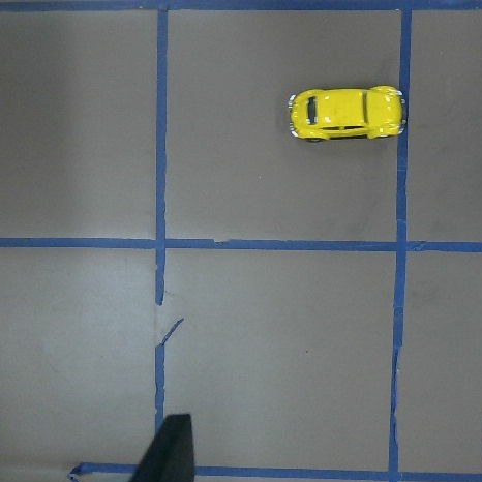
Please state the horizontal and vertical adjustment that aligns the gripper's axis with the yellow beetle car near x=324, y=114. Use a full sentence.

Aligning the claw with the yellow beetle car near x=324, y=114 in the gripper frame takes 1.0cm to the right and 15.8cm up.

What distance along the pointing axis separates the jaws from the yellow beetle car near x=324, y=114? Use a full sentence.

Ignoring sideways offset, the yellow beetle car near x=324, y=114 is ahead of the fingertips along the approach axis by 31.4cm.

